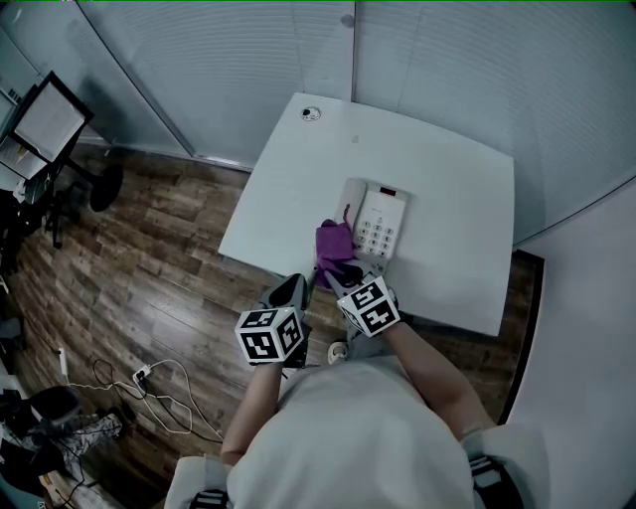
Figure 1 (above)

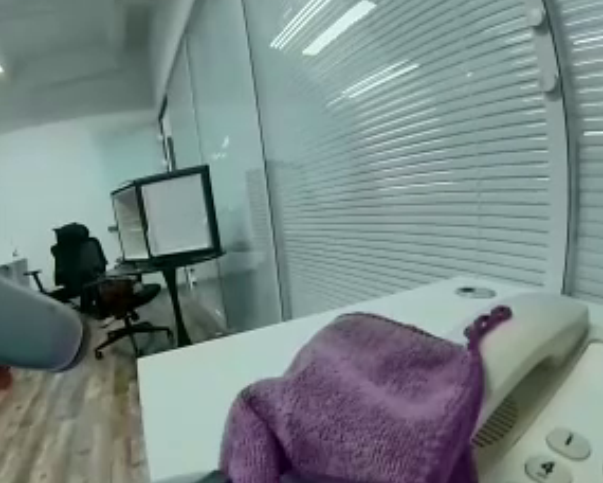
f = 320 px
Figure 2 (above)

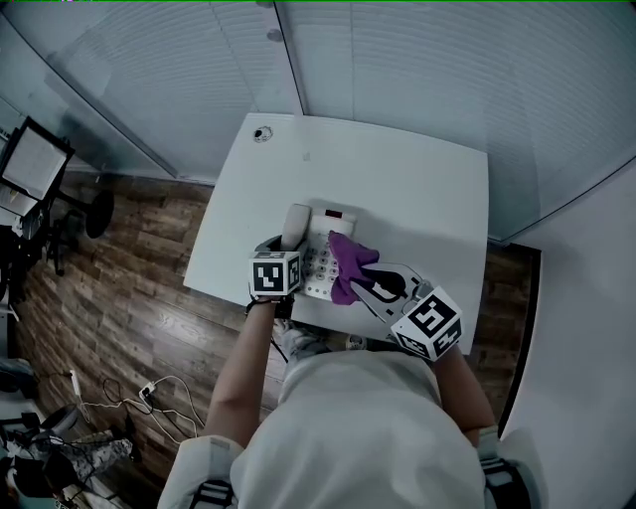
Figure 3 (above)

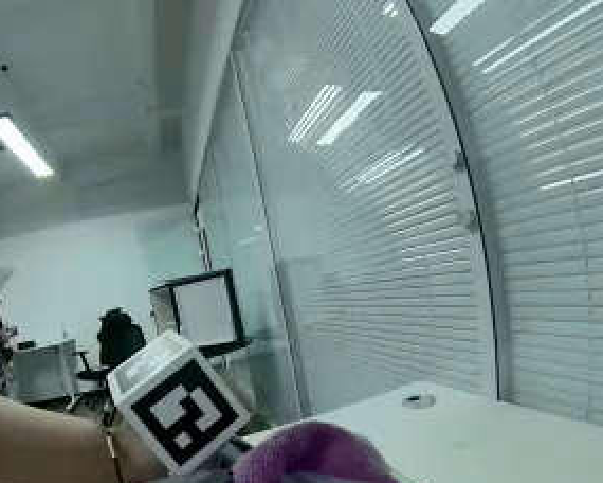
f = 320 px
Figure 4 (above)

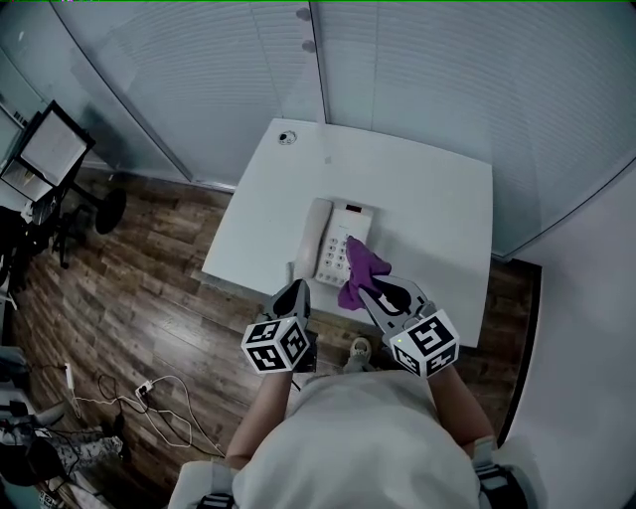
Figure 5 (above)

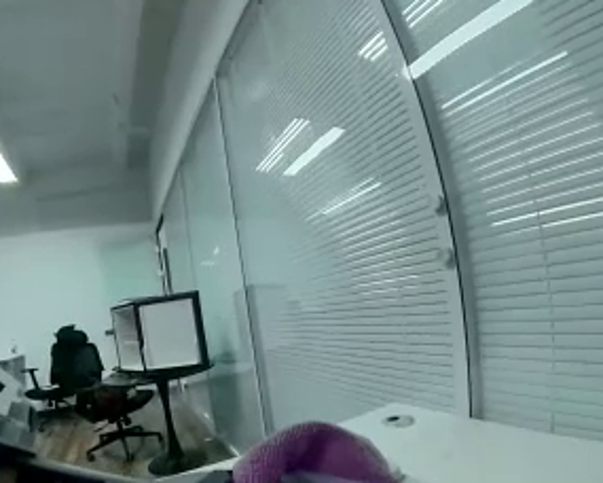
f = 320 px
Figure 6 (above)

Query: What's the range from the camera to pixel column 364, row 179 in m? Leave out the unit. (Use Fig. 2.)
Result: 0.88
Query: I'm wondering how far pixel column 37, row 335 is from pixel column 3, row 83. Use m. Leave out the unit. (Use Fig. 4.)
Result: 3.25
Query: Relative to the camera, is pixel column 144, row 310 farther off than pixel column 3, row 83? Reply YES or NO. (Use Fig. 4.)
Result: YES
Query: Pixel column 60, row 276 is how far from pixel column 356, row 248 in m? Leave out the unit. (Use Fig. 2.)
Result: 3.66
